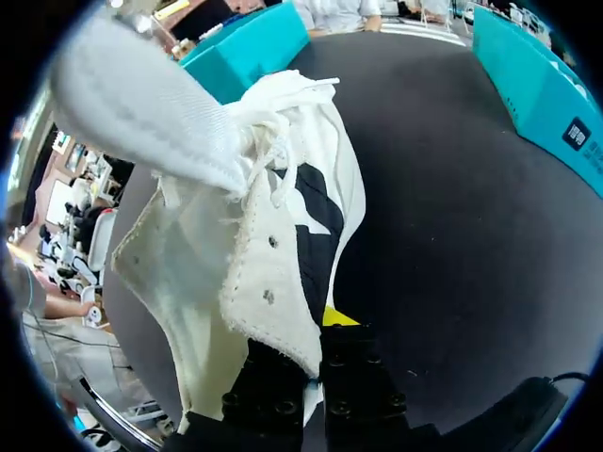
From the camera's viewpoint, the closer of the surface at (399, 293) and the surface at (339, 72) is the surface at (399, 293).
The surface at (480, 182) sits 148 millimetres from the camera.
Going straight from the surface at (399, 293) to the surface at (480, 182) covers 144 millimetres.
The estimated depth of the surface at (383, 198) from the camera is 177 millimetres.
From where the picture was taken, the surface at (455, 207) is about 152 millimetres away.
